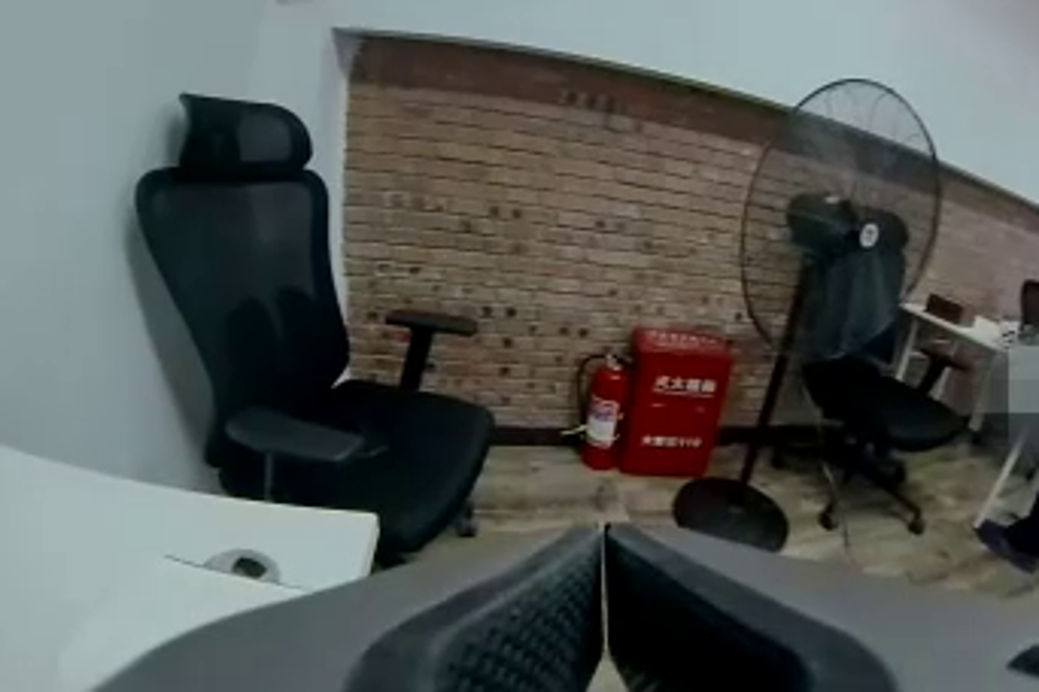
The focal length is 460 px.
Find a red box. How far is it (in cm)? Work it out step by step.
Position in the image: (685, 371)
Edges: (629, 399), (720, 409)
Size in pixels = √((720 - 629)² + (409 - 399)²) = 92 px
Physical size ≈ 33.5 cm
Depth = focal length · physical size / size in pixels = 460 · 33.5 / 92 = 167.5 cm
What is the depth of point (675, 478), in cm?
167.4
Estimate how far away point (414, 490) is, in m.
0.824
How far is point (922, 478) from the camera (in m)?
1.818
